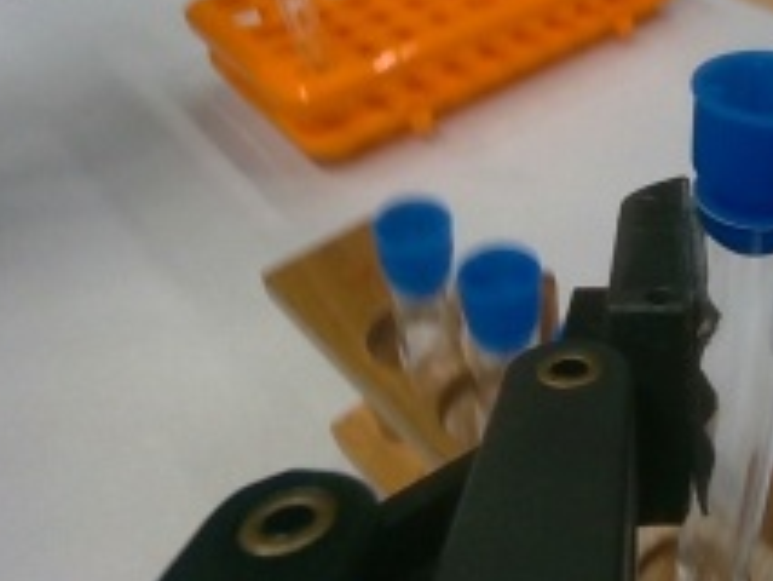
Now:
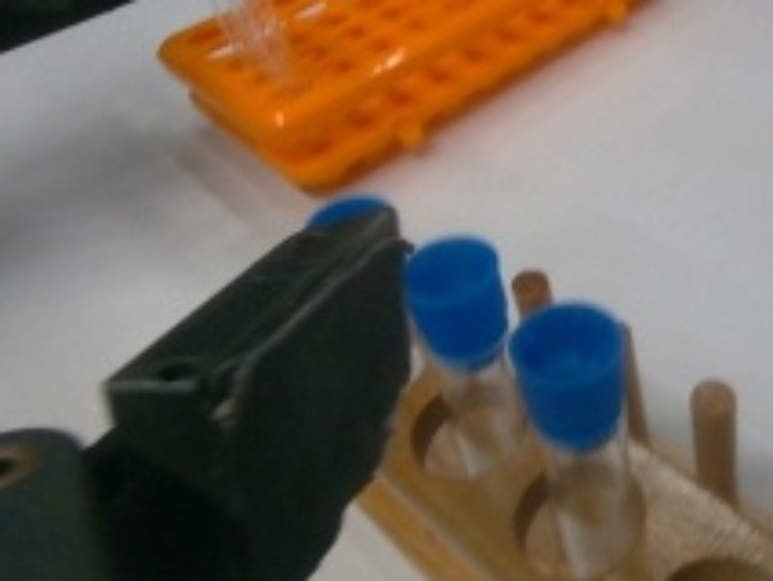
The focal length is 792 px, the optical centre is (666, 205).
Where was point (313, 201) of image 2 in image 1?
[322, 173]
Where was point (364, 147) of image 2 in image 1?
[376, 127]
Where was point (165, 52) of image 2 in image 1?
[192, 11]
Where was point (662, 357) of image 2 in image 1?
hidden
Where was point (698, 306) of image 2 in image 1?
hidden
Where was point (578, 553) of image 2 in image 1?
hidden
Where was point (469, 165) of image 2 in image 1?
[473, 156]
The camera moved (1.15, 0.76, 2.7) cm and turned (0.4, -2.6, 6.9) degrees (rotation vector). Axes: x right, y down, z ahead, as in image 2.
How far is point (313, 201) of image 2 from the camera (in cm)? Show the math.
Same point in image 1: (322, 173)
Lens distortion: small
With the camera's turn undone = (322, 173) rotated by (-0.4, 2.6, -6.9) degrees = (363, 218)
Parallax in x = 363 - 313 = 50 px
Pixels from centre = 363 - 666 = -303 px
Depth = (focal length · move right - pixels from centre · move ahead) / parallax = (792 · 1.15 - (-303) · 2.7) / 50 = (910.8 - (-818.1)) / 50 = 1728.9 / 50 = 34.6 cm
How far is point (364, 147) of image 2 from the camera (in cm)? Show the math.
Same point in image 1: (376, 127)
Lens distortion: small
With the camera's turn undone = (376, 127) rotated by (-0.4, 2.6, -6.9) degrees = (409, 166)
Parallax in x = 409 - 364 = 45 px
Pixels from centre = 409 - 666 = -257 px
Depth = (focal length · move right - pixels from centre · move ahead) / parallax = (792 · 1.15 - (-257) · 2.7) / 45 = (910.8 - (-693.9)) / 45 = 1604.7 / 45 = 35.7 cm
